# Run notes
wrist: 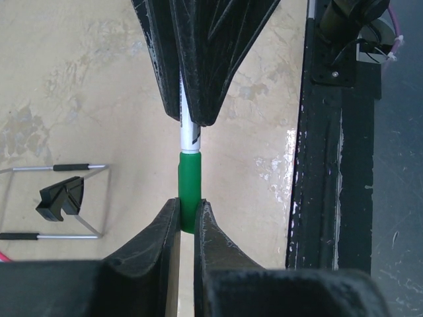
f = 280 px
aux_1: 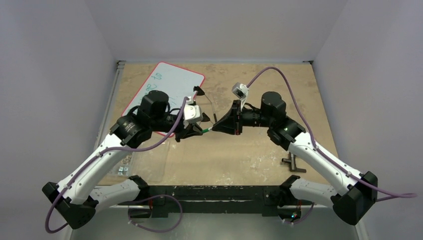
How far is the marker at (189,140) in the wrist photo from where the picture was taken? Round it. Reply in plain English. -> Its depth is about 14cm.
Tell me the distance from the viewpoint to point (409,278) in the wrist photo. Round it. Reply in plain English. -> I'd say 38cm.
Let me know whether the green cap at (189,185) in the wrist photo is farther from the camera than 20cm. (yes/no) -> no
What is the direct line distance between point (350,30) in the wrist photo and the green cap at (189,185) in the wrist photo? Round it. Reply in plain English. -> Just about 42cm.
